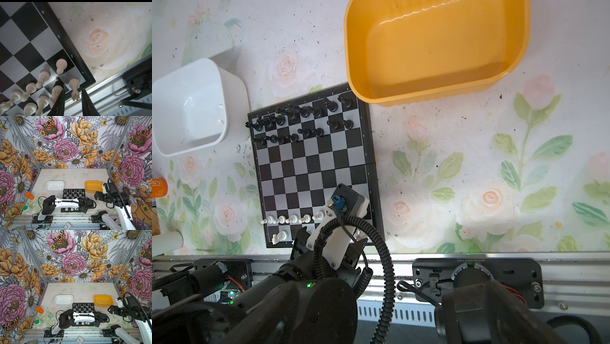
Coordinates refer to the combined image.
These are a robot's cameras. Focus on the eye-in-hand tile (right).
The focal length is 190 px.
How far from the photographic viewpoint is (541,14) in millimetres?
275

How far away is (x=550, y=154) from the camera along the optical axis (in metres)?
0.272

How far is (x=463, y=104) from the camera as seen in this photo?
1.024 ft

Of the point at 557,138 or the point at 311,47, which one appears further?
the point at 311,47

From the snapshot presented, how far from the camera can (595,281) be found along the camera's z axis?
0.834 ft

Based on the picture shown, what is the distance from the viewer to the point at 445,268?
8.82 inches

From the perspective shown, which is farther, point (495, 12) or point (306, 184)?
point (306, 184)

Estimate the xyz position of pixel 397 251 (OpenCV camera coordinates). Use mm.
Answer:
(31, 142, 356)

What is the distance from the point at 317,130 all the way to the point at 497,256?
347mm

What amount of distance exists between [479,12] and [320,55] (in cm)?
29.0

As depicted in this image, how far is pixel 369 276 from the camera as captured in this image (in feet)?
0.781

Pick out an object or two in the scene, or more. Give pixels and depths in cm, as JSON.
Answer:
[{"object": "board", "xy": [312, 166], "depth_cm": 39.5}]

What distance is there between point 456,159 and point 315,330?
282 millimetres

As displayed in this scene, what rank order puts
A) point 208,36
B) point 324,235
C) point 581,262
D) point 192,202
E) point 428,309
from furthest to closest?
point 192,202
point 208,36
point 428,309
point 581,262
point 324,235

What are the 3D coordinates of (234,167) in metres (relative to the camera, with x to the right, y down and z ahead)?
(-0.358, -0.008, 0.494)

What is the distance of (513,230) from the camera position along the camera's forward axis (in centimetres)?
29.8

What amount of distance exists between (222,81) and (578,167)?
636mm

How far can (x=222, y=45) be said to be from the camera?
49.4cm
